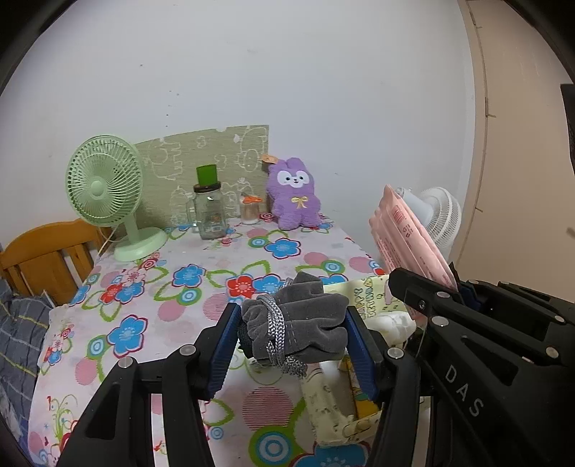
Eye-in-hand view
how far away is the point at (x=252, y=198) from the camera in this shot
around 0.582 m
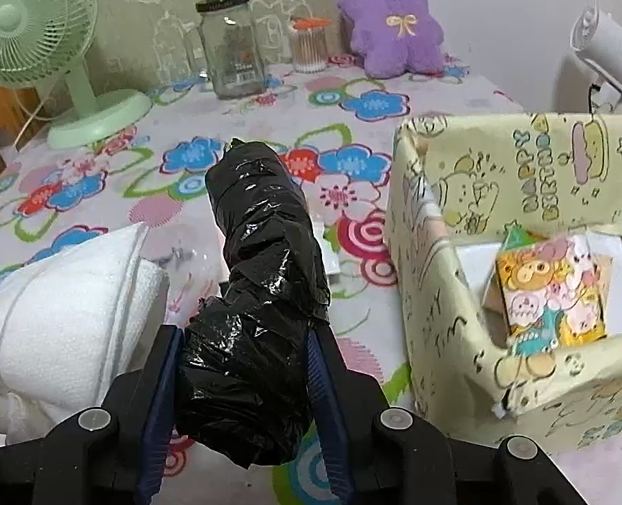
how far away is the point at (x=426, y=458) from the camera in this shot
around 0.070 m
